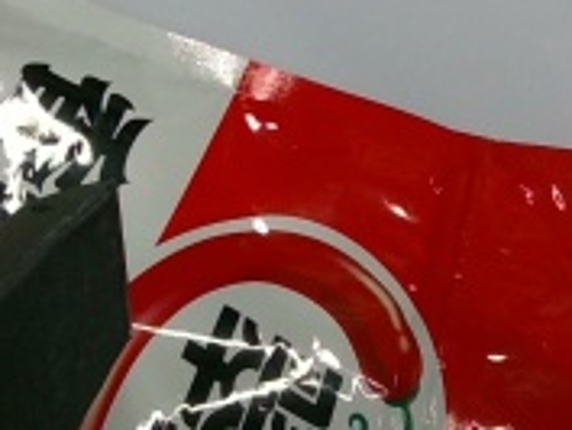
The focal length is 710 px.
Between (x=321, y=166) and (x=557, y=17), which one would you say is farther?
(x=557, y=17)

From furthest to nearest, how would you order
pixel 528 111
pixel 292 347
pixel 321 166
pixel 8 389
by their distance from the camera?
pixel 528 111 > pixel 321 166 > pixel 292 347 > pixel 8 389

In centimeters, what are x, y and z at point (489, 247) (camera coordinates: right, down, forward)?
(4.2, 0.7, 14.0)

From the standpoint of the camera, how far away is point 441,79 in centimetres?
16.9

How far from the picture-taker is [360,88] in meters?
0.163

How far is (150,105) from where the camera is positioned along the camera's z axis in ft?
0.482

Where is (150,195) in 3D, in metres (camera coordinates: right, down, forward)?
(-0.025, -0.004, 0.138)

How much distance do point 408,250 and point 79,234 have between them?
0.247ft

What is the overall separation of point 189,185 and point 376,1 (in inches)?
2.93

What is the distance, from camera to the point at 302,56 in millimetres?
165

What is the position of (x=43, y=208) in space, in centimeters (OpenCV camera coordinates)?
(-2.8, -0.1, 8.6)

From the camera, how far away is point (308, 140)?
0.151m

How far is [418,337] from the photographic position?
0.130 meters

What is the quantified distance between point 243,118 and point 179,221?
0.094ft

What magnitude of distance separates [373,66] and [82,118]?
0.223 ft

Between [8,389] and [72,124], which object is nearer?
[8,389]

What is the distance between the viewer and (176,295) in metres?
0.129

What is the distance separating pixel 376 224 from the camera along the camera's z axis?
142 millimetres

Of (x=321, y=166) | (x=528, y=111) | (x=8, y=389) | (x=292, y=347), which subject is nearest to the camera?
(x=8, y=389)

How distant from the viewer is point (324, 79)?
0.163 m

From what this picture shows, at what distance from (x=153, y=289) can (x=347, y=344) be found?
0.036m

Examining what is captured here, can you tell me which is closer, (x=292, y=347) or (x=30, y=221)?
(x=30, y=221)

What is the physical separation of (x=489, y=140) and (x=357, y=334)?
0.057m
